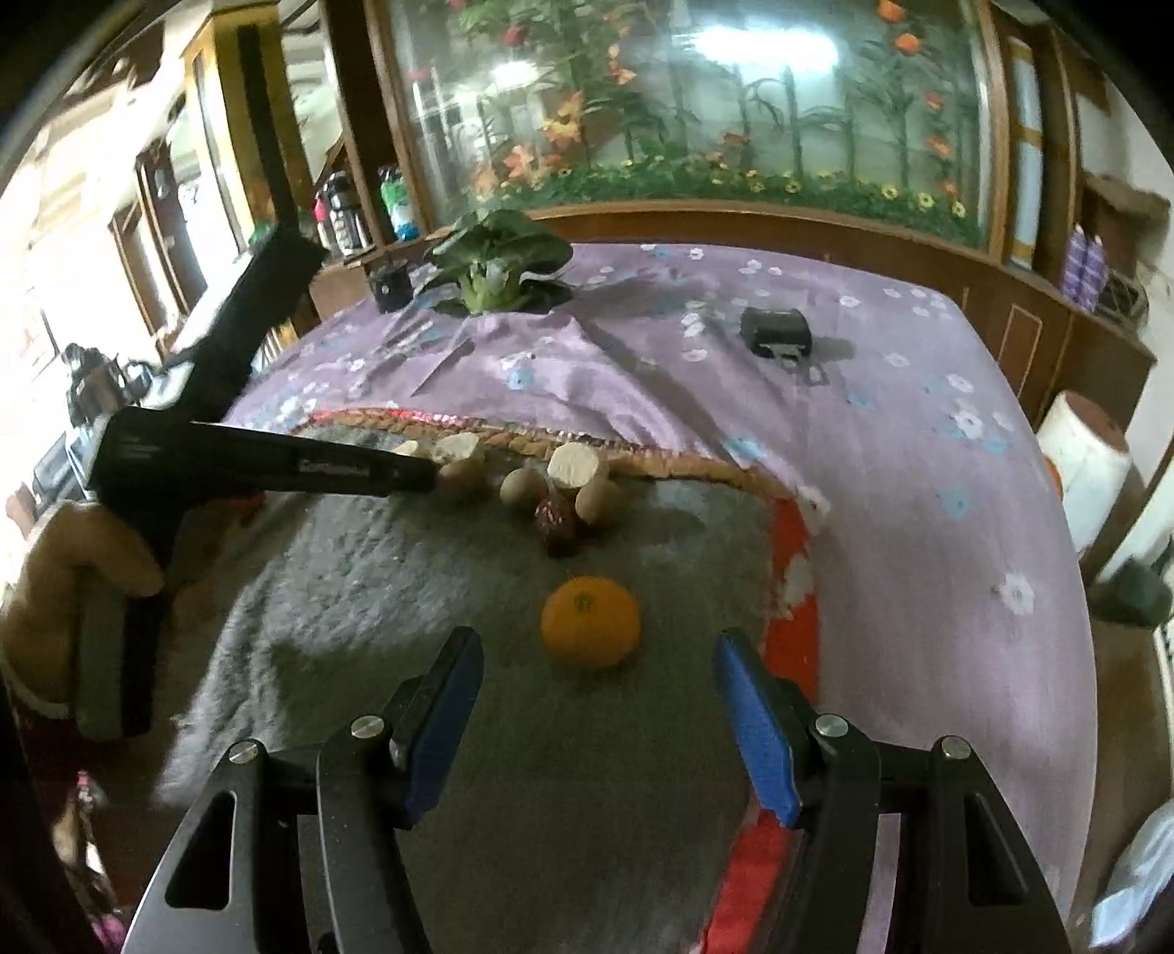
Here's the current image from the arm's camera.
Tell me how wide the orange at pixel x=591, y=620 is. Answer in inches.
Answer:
about 1.4 in
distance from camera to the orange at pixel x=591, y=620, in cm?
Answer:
about 14.2 cm
